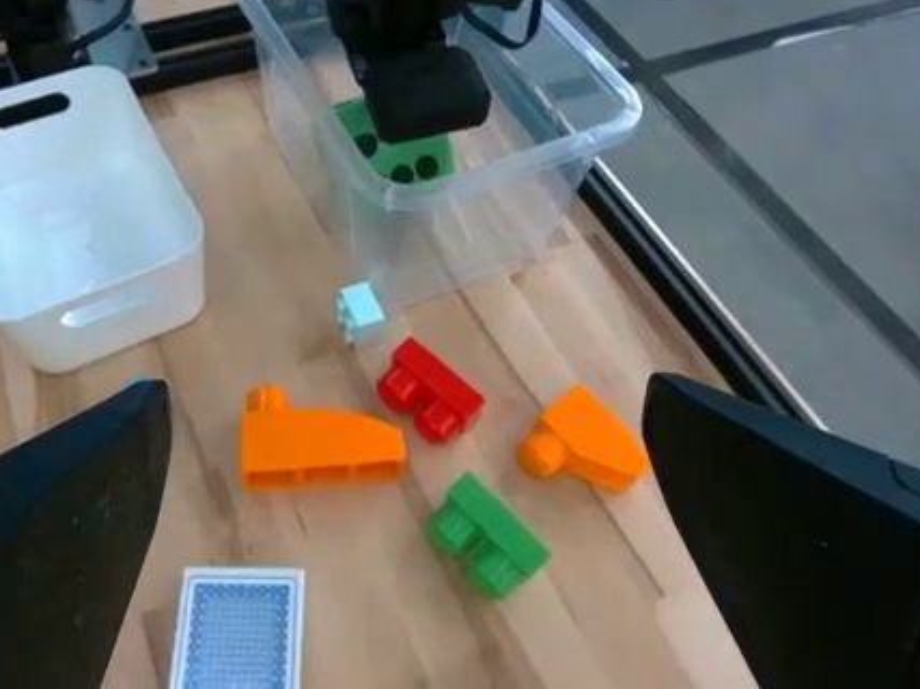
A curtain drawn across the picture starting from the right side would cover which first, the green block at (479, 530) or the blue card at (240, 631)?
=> the green block
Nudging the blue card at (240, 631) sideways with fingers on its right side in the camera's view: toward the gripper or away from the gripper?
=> away from the gripper
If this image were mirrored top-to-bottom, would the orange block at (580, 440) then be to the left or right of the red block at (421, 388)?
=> right
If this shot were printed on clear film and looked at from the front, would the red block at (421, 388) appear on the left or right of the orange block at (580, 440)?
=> left
